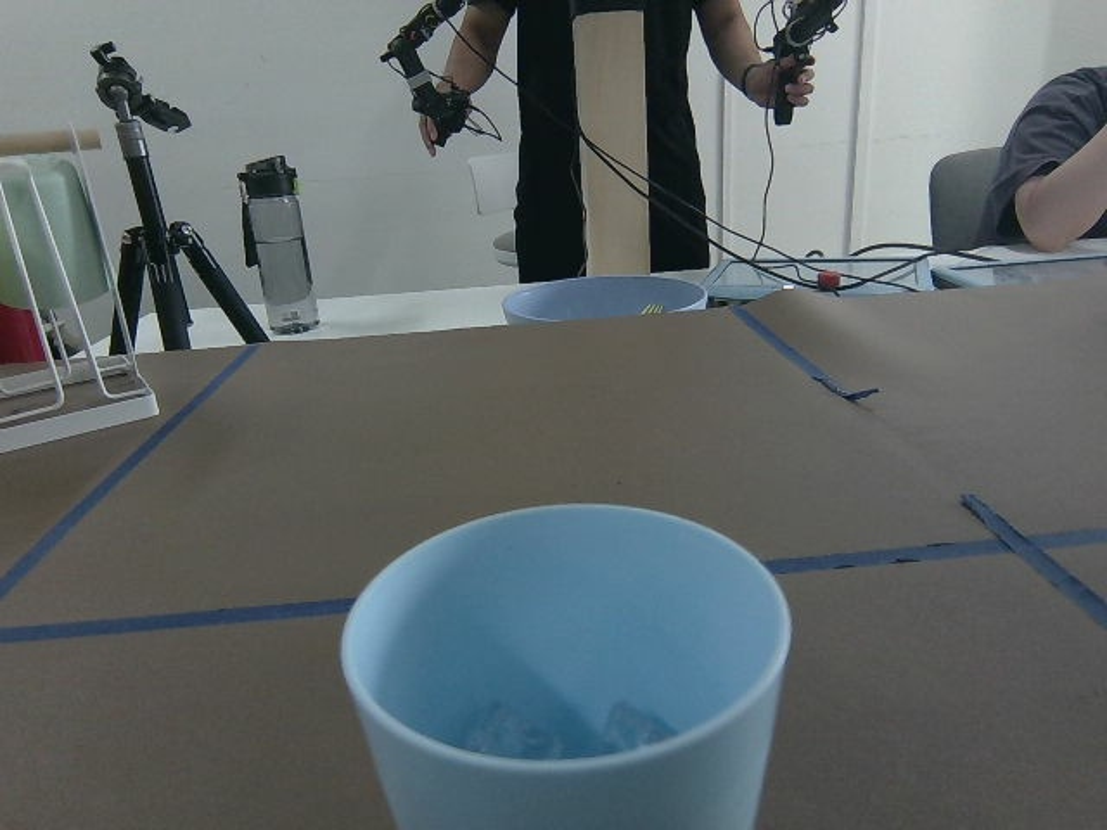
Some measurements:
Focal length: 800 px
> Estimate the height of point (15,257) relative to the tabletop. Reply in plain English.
It's 10.6 cm up.
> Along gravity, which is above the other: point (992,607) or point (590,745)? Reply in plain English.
Point (590,745) is higher.
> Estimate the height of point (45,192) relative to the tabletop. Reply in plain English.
It's 14.0 cm up.
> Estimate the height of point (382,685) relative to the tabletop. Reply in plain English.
It's 7.1 cm up.
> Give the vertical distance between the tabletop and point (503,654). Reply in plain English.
Its height is 5.8 cm.
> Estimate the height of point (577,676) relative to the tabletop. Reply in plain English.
Its height is 5.0 cm.
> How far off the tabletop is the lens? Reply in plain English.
It's 16.9 cm up.
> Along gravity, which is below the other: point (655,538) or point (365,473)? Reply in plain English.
It's point (365,473).
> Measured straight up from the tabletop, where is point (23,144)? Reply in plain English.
It's 16.8 cm up.
